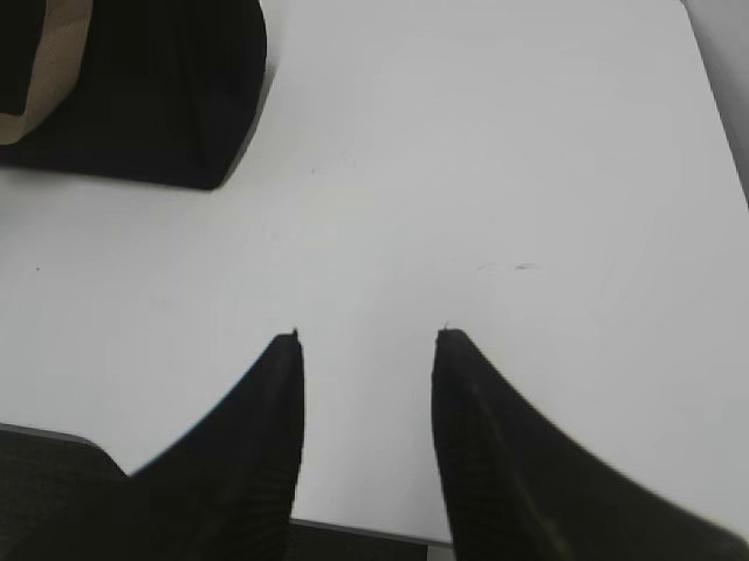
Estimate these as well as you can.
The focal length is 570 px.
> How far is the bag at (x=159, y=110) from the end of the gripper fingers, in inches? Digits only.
11.6
